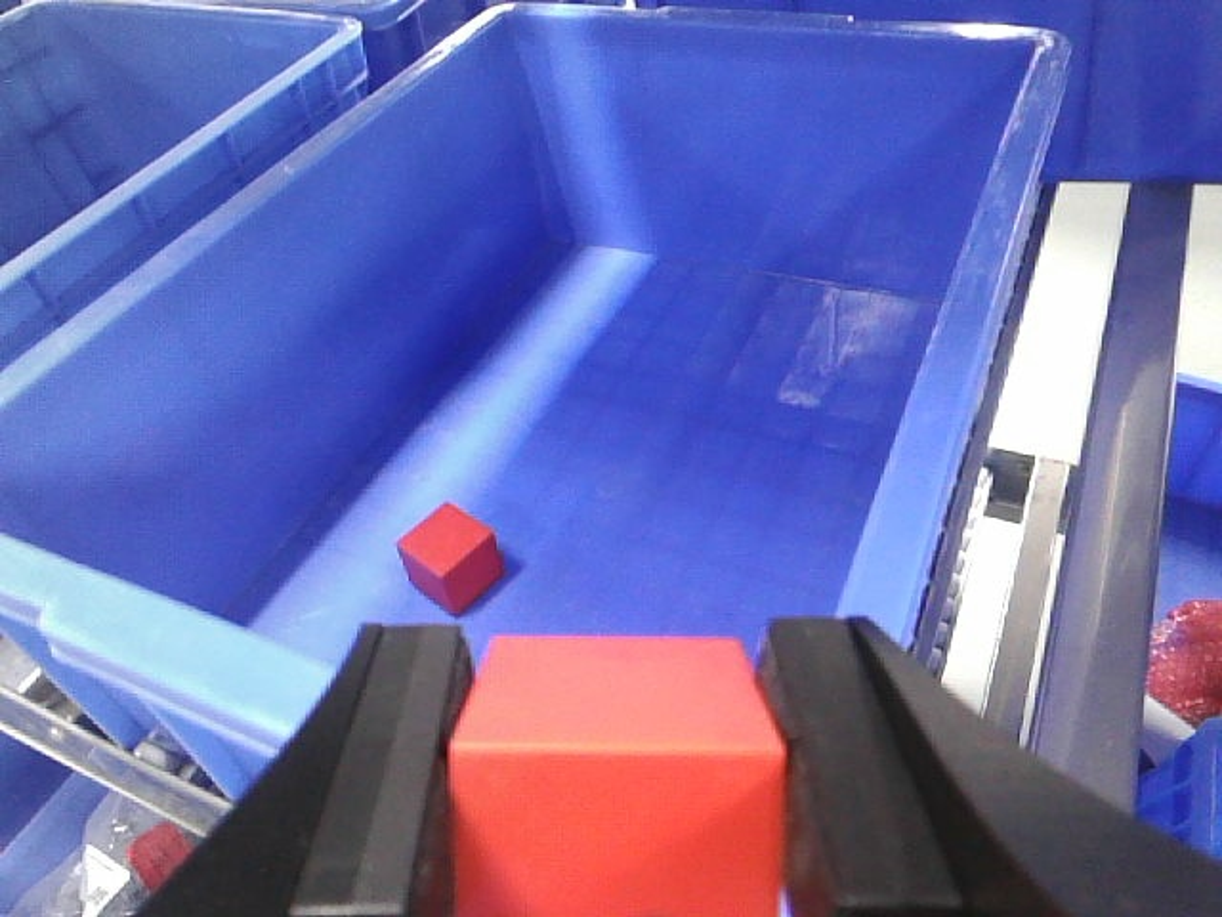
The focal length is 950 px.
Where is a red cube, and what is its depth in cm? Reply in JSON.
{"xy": [451, 554], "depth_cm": 46.1}
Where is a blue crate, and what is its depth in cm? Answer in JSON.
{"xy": [146, 109], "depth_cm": 75.6}
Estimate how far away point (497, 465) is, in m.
0.55
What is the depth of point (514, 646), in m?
0.12
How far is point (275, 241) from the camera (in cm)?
47.2
